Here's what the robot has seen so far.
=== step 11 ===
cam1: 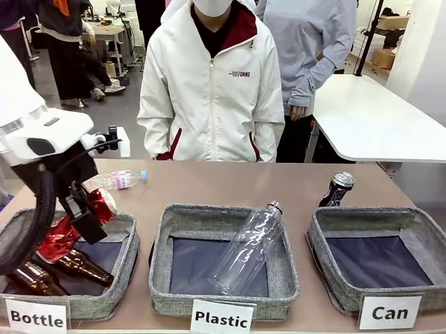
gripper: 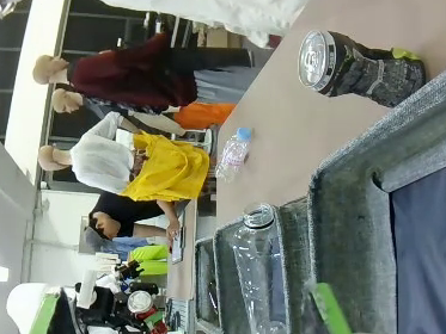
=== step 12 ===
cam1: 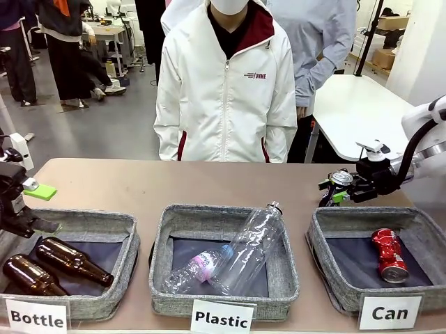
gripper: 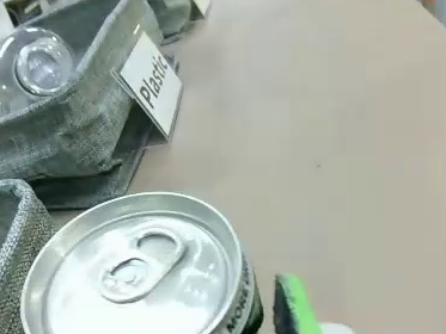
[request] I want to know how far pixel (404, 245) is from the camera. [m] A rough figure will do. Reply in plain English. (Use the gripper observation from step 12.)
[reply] From the lens, pixel (404, 245) is about 0.25 metres away.
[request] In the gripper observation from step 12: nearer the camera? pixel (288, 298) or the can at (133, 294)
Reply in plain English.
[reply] Looking at pixel (288, 298) and the can at (133, 294), the camera sits closer to the can at (133, 294).
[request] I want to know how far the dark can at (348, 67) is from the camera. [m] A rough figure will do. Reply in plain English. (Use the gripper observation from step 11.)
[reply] Measured from the camera, the dark can at (348, 67) is 0.38 metres away.
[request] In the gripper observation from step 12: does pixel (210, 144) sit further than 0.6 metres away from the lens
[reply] no
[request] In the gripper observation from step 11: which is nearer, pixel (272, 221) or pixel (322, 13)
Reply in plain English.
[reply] Measured from the camera, the closer of pixel (272, 221) and pixel (322, 13) is pixel (272, 221).
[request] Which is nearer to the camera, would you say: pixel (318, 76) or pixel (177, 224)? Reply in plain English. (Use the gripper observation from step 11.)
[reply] Comparing how far pixel (318, 76) and pixel (177, 224) are from the camera, the nearer is pixel (318, 76).
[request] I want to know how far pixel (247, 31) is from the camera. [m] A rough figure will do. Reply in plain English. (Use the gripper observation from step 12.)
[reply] The camera's distance to pixel (247, 31) comes out to 0.58 metres.
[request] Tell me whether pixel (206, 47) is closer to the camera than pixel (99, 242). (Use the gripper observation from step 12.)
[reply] no
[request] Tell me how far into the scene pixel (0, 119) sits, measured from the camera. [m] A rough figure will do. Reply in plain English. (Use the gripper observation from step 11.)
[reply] Measured from the camera, pixel (0, 119) is 4.93 metres away.
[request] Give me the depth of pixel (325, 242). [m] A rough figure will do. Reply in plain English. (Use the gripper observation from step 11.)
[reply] The camera's distance to pixel (325, 242) comes out to 0.46 metres.
